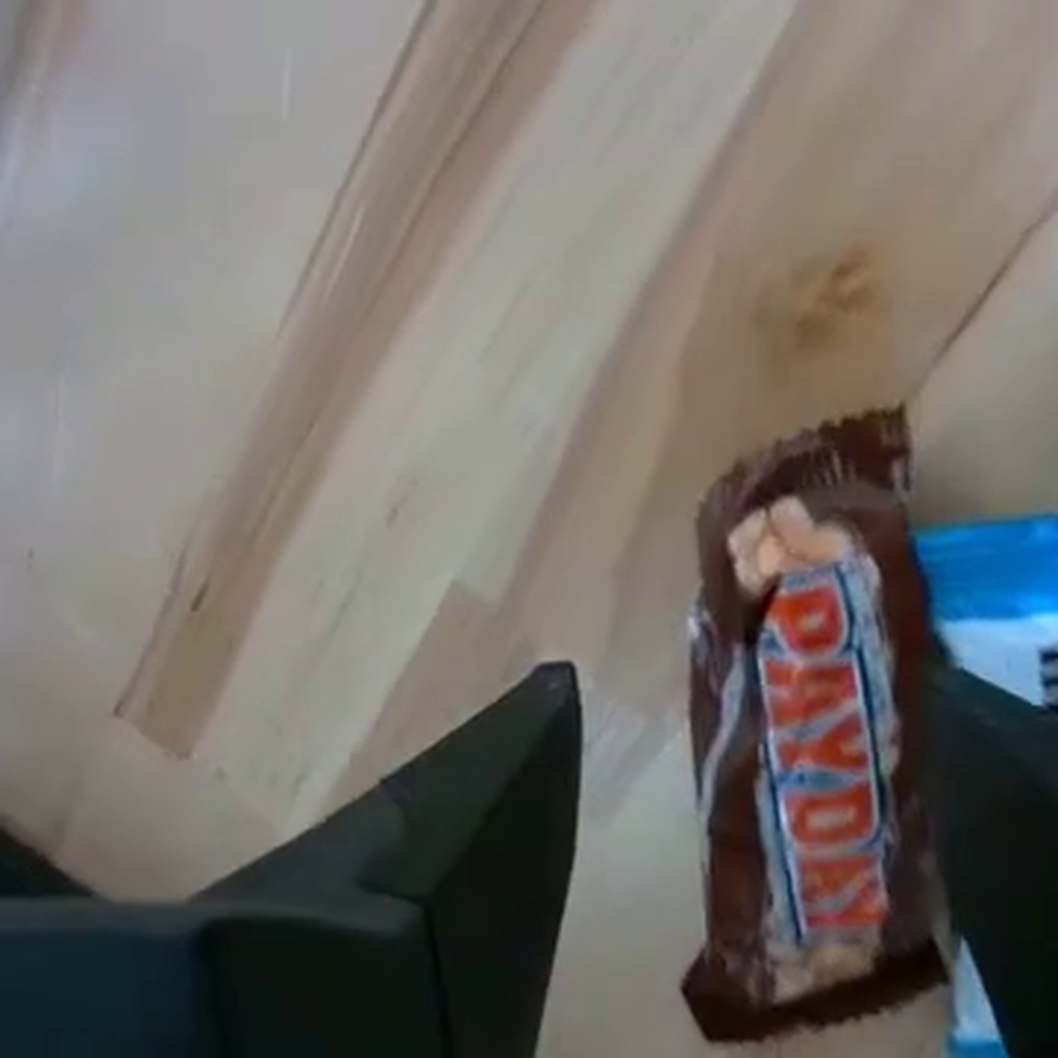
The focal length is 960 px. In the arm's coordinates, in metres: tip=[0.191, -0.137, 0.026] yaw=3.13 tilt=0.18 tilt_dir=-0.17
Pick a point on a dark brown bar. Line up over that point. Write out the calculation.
Dark brown bar: at (809, 721)
Going straight down, the gripper lands at: (762, 651)
Error right in the image: about 0.007 m
Error up in the image: about -0.010 m
Image right, in the arm's axes = (cos(yaw), sin(yaw)) = (cos(3.13), sin(3.13)) = (-1.000, 0.012)
Image up, in the arm's axes = (-sin(yaw), cos(yaw)) = (-0.012, -1.000)
Move = error right * image right + error up * image up = 0.007 * (-1.000, 0.012) + (-0.010) * (-0.012, -1.000) = (-0.007, 0.010) m
Goal = tip + move = (0.191, -0.137) + (-0.007, 0.010) = (0.184, -0.127) m
Length of the move = sqrt((-0.007)^2 + 0.010^2) = 0.012 m
Lined up to begin with (within 0.02 m)? 0.012 < 0.02, so yes
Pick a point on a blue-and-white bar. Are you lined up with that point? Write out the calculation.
Blue-and-white bar: at (1044, 624)
Going straight down, the gripper lands at: (762, 651)
Error right in the image: about 0.036 m
Error up in the image: about 0.003 m
Image right, in the arm's axes = (cos(yaw), sin(yaw)) = (cos(3.13), sin(3.13)) = (-1.000, 0.012)
Image up, in the arm's axes = (-sin(yaw), cos(yaw)) = (-0.012, -1.000)
Move = error right * image right + error up * image up = 0.036 * (-1.000, 0.012) + 0.003 * (-0.012, -1.000) = (-0.036, -0.003) m
Goal = tip + move = (0.191, -0.137) + (-0.036, -0.003) = (0.155, -0.140) m
Length of the move = sqrt((-0.036)^2 + (-0.003)^2) = 0.036 m
Lined up (within 0.02 m)? 0.036 >= 0.02, so no
